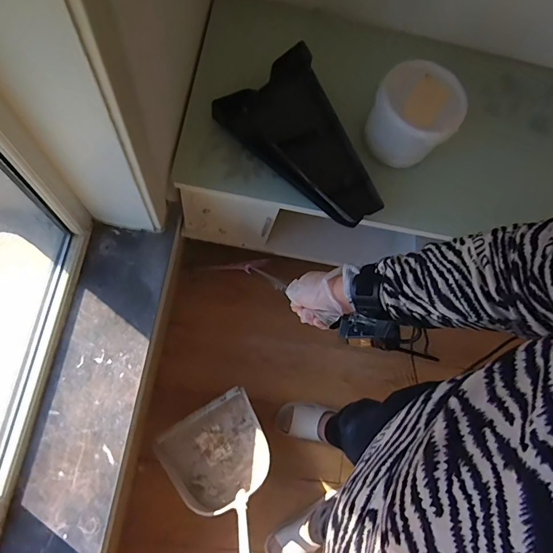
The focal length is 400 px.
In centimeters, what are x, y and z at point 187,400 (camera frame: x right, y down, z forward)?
(-27.6, 38.4, 123.2)

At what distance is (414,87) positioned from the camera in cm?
89.2

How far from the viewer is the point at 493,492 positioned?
19.5 centimetres

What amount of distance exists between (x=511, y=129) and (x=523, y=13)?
1.462 feet

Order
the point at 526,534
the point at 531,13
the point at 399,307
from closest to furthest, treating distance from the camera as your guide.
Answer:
the point at 526,534
the point at 399,307
the point at 531,13

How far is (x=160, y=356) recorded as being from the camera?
119.4 centimetres

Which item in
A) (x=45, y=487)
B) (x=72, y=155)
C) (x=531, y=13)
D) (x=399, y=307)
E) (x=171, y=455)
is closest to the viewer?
(x=399, y=307)

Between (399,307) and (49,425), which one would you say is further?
(49,425)

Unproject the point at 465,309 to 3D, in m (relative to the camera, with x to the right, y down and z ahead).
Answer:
(0.194, 0.034, 0.408)

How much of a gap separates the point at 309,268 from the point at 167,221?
54.0 cm

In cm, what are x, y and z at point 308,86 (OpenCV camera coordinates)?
(7.5, -44.0, 92.2)

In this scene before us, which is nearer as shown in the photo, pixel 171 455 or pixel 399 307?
pixel 399 307

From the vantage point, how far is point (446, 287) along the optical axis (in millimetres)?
413

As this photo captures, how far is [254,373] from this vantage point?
1325 mm

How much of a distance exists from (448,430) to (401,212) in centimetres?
126.0

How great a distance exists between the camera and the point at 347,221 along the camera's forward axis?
35.73 inches

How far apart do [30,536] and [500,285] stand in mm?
866

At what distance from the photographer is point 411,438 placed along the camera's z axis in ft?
1.223

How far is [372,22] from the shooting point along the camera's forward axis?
110.8 centimetres

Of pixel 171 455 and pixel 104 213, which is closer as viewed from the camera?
pixel 104 213

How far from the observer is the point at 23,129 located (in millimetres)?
564

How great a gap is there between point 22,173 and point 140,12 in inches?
30.87

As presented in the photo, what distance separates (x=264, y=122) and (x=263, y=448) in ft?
2.639
